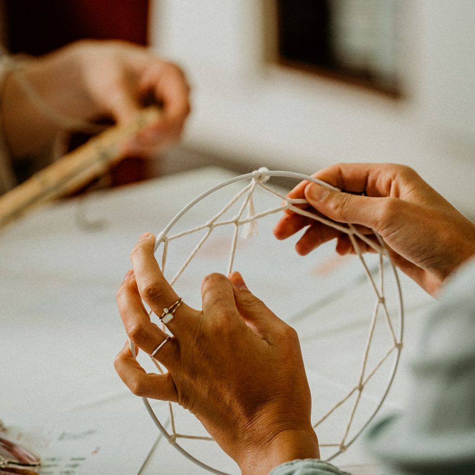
**Question:** From the camera, how far is the ring with white stone at pixel (170, 311)? Reply in plain English.
**Answer:** Around 57.7 centimetres.

**Question:** How far is it from the knot on hoop at pixel (251, 208) over to the ring with white stone at pixel (170, 311)? Reply in plain English.
**Answer:** Roughly 11.1 centimetres.

**Question:** How long is the knot on hoop at pixel (251, 208), as best you can tell? Reply in plain English.
**Answer:** Around 4.5 centimetres, longest side.

**Question:** From this vantage point, how far off is the knot on hoop at pixel (251, 208)? Reply in plain English.
**Answer:** Approximately 66.0 centimetres.

**Question:** Could you tell me how long the ring with white stone at pixel (170, 311) is in the real world? Reply in plain English.
**Answer:** 1.7 centimetres.

